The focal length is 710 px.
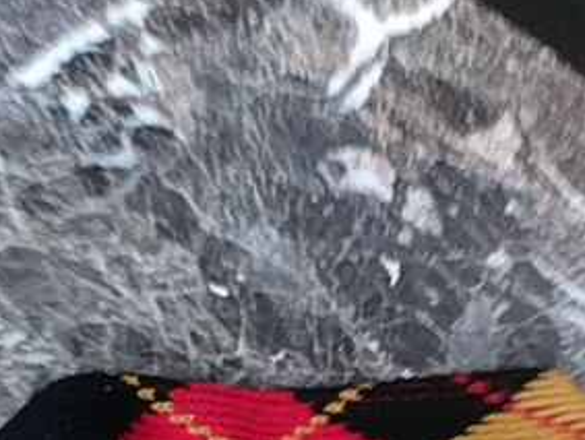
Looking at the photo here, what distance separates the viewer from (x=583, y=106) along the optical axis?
0.173m

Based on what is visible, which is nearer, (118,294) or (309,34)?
(118,294)

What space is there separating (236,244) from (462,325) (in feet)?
0.159

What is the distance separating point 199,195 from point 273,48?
4.3 cm

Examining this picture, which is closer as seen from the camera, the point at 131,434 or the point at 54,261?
the point at 131,434

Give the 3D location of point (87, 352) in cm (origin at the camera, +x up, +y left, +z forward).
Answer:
(-2.4, 3.8, 12.5)

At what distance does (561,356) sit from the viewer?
0.142 metres

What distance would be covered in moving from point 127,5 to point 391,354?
101mm

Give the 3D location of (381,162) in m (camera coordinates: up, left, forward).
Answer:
(0.013, -0.019, 0.154)

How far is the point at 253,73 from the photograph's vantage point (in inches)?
6.26

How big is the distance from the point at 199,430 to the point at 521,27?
13.3 centimetres

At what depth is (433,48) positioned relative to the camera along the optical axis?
0.564ft

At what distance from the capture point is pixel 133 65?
155mm

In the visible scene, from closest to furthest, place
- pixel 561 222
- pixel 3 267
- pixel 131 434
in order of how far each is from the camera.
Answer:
1. pixel 131 434
2. pixel 3 267
3. pixel 561 222

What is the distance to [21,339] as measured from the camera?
0.124 m

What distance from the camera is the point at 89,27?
0.520 feet

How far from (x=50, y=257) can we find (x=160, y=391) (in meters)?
0.038

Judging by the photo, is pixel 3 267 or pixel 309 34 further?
pixel 309 34

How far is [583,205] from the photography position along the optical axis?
16.0 centimetres

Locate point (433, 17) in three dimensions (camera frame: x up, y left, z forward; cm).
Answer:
(5.2, -3.7, 17.7)

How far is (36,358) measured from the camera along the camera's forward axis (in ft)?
0.404

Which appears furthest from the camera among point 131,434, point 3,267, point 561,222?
point 561,222

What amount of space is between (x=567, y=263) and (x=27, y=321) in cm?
11.5
